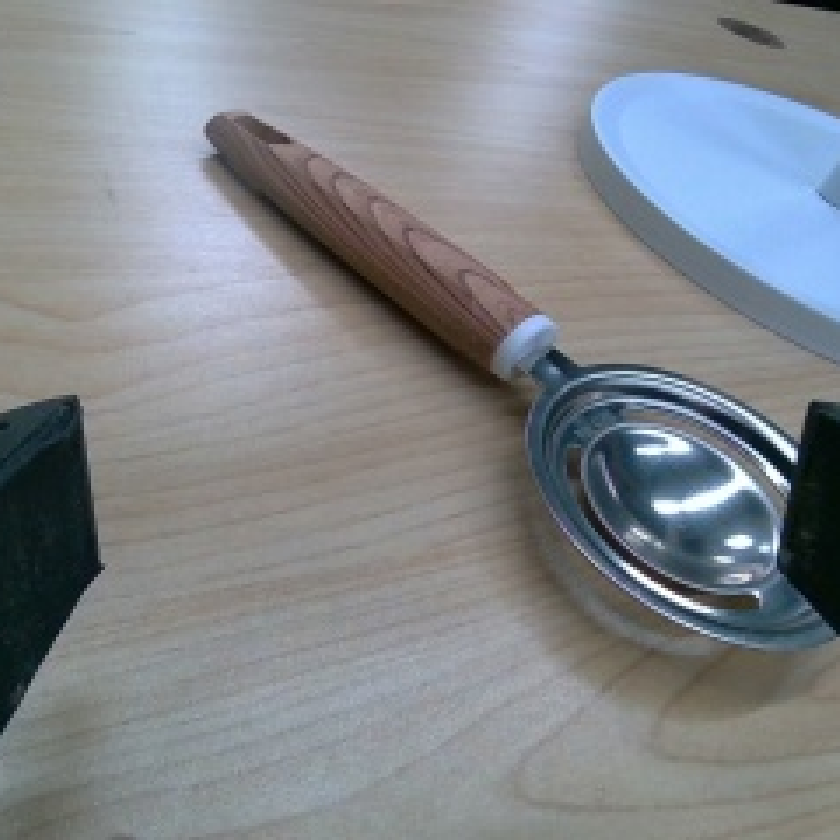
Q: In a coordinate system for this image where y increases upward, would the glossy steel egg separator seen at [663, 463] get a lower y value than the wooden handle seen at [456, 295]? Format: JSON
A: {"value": "yes"}
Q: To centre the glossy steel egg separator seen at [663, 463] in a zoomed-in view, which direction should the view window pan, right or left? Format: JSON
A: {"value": "right"}
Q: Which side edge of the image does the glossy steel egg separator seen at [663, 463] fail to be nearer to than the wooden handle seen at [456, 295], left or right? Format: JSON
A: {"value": "left"}
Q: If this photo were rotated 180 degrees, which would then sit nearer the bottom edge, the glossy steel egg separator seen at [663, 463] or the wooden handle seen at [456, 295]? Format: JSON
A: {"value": "the wooden handle"}
